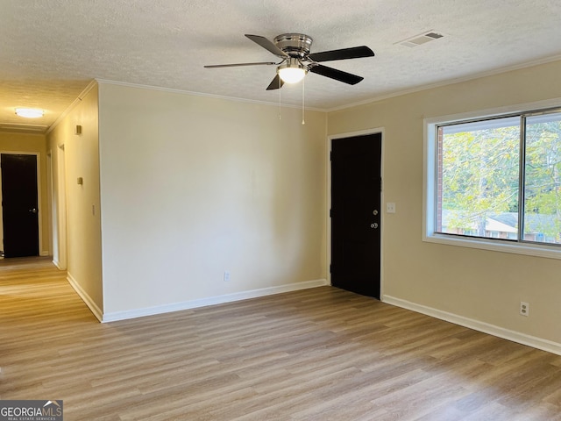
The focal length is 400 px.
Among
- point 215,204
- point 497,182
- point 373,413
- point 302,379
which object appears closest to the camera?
point 373,413

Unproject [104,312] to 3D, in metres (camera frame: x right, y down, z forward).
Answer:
(-1.84, 1.07, 4.19)

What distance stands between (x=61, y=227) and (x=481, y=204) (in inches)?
247

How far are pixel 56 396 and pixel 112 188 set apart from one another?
6.93 ft

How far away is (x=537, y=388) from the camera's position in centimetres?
283

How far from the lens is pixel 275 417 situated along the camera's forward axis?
248cm

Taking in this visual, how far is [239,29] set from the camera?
2723 mm

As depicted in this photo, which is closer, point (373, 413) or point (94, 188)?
point (373, 413)

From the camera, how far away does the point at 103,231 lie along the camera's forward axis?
4.16 meters

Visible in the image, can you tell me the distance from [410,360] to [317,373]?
0.82 metres

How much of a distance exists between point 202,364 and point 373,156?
127 inches

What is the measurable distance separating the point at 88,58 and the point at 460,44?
117 inches

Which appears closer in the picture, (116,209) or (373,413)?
(373,413)

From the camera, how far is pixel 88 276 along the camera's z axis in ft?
15.7

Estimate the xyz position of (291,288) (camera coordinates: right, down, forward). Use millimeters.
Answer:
(151, 1070, 5527)

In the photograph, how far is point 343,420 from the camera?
2.45 metres

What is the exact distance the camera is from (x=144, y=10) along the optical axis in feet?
7.96

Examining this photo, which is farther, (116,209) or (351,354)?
(116,209)

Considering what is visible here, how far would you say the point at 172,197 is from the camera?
456 cm

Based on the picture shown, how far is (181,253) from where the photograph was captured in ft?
15.3

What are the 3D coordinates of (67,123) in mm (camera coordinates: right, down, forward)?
(-3100, -1267, 5820)

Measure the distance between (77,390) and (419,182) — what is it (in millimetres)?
3788

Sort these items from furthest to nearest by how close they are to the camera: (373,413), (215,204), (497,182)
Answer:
(215,204), (497,182), (373,413)
